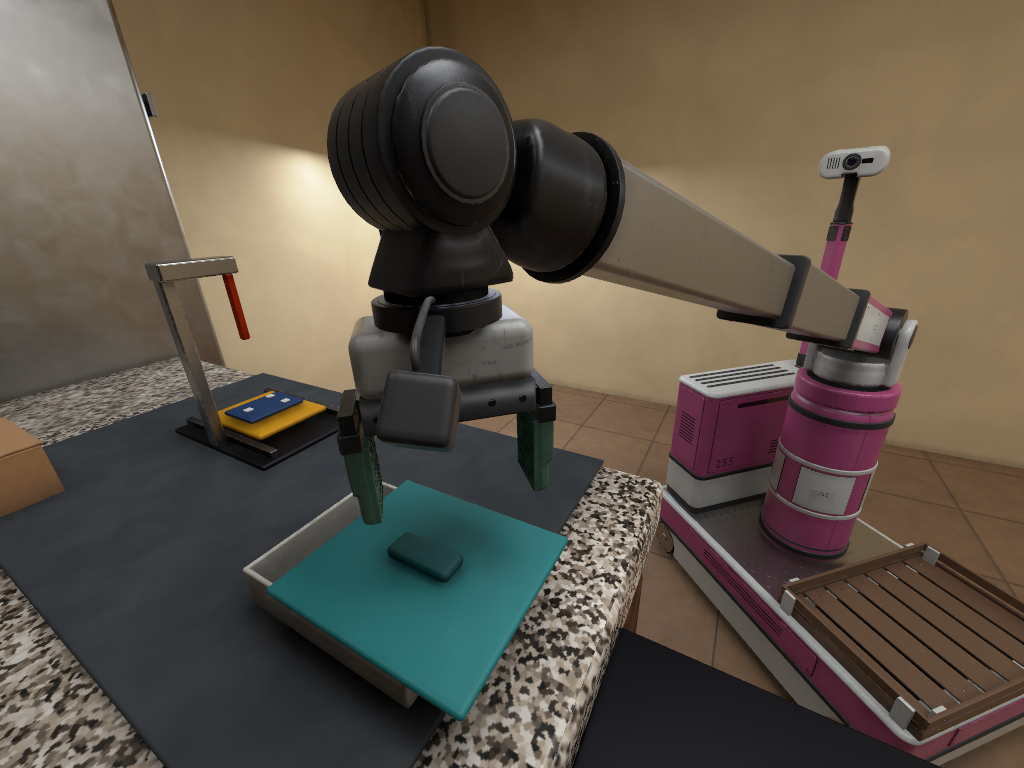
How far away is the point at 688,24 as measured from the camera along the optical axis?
6.684 feet

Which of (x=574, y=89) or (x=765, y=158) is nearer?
(x=765, y=158)

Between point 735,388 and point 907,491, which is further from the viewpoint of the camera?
point 907,491

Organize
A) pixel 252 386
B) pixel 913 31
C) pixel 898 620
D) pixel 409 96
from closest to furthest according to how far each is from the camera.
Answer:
pixel 409 96
pixel 252 386
pixel 898 620
pixel 913 31

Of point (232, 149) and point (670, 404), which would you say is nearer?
point (232, 149)

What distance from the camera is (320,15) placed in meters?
2.078

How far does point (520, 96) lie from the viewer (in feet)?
8.329

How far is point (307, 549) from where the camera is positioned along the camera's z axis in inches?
14.00

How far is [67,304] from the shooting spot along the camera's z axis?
0.770 m

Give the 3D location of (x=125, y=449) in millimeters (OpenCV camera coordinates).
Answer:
(-509, 86, 547)

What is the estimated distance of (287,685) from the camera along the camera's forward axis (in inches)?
10.43

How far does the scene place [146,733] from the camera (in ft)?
0.796

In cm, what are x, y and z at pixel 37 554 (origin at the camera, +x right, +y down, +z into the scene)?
(-43.0, 15.5, 37.7)

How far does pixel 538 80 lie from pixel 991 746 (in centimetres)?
319.6

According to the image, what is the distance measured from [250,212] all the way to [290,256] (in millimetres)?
260

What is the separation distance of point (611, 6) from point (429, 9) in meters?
1.204

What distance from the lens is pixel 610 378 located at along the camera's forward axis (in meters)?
2.899

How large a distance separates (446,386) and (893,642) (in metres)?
1.374

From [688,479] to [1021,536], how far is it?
141.7cm

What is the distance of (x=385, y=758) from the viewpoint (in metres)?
0.228

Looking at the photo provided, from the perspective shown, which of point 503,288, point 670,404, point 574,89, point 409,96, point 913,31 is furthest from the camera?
point 503,288

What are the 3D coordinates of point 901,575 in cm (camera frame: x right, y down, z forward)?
(106.9, 52.5, 114.1)

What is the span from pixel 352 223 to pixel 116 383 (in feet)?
6.253
